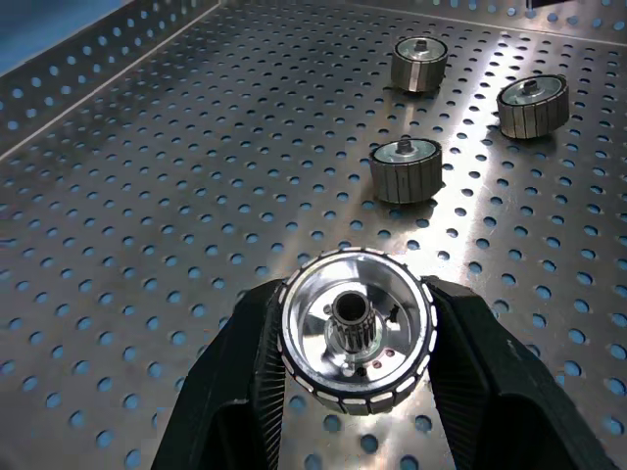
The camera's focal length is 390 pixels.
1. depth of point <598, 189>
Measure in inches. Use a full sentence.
The camera is separated from point <598, 189> by 9.9 in.
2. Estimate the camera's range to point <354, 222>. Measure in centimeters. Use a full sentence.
From the lens, point <354, 222> is about 25.1 cm away.
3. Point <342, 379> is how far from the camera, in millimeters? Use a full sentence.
Point <342, 379> lies at roughly 80 mm from the camera.
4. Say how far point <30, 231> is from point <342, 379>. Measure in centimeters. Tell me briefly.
Straight-line distance, point <30, 231> to point <342, 379>: 27.8 cm.
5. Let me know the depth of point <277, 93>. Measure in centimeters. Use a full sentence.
Point <277, 93> is at a depth of 34.7 cm.
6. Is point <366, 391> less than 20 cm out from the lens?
yep
